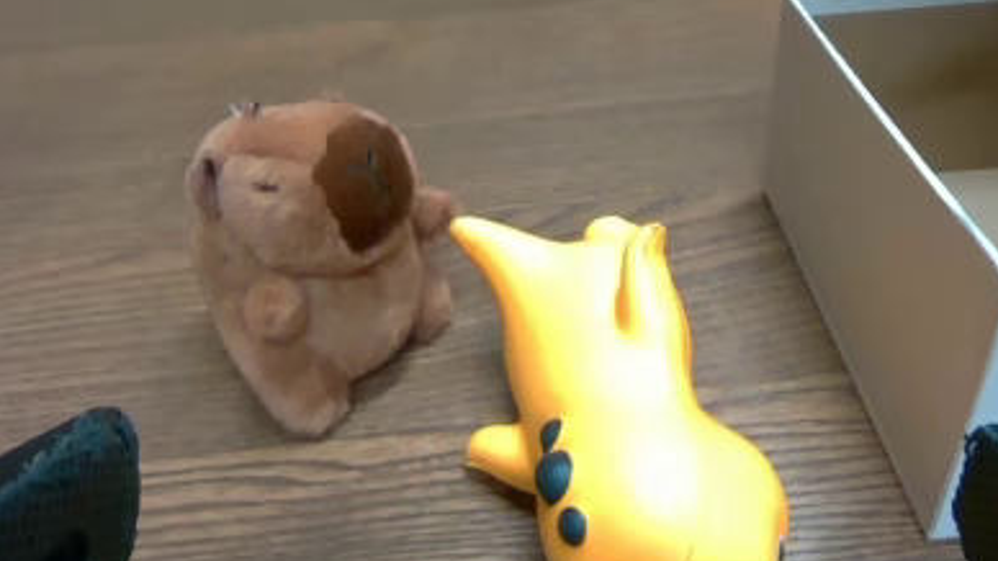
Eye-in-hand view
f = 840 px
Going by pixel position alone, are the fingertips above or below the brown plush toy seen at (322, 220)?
below
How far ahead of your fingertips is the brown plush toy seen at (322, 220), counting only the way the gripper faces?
approximately 152 millimetres
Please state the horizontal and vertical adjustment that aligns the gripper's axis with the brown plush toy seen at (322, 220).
left: 71 millimetres / down: 58 millimetres
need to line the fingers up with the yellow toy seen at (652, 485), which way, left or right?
right
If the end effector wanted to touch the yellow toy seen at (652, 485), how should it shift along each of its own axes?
right: 24 millimetres / down: 87 millimetres / forward: 75 millimetres
